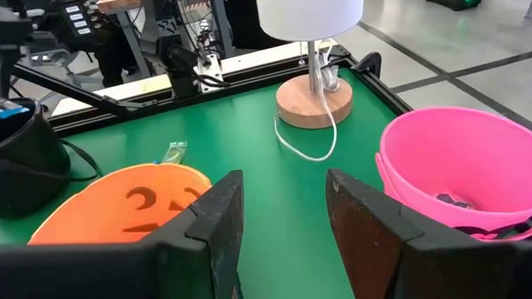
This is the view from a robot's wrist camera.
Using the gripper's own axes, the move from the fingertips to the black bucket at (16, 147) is 33.8cm left, 9.7cm down and 26.9cm forward.
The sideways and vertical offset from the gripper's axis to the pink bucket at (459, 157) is 23.1cm right and 8.7cm down.
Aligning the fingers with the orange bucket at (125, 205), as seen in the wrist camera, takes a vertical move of 13.0cm down.
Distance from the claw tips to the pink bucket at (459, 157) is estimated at 32.8cm.
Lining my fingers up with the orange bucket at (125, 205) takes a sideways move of 15.5cm left.
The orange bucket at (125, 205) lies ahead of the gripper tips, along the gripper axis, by 18.0cm.
